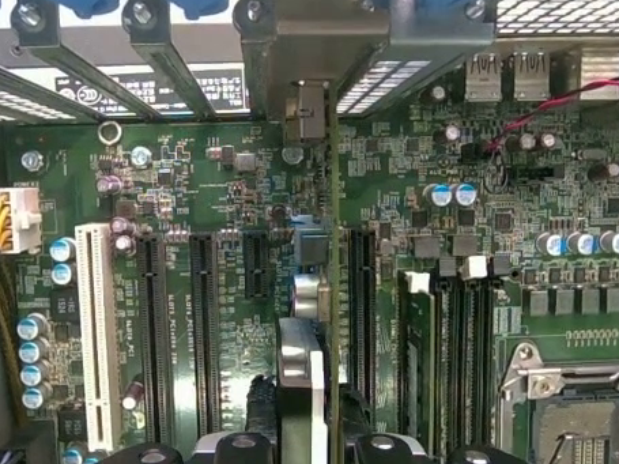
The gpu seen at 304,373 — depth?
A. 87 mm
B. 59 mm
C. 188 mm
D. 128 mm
D. 128 mm
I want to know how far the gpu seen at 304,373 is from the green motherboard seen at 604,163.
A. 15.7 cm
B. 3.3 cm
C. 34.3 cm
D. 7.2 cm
A. 15.7 cm
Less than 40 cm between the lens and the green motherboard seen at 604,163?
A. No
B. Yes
B. Yes
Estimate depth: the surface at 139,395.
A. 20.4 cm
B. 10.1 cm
A. 20.4 cm
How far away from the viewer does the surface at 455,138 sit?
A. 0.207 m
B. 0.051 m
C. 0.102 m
A. 0.207 m
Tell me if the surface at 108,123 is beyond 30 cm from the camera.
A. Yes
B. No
B. No
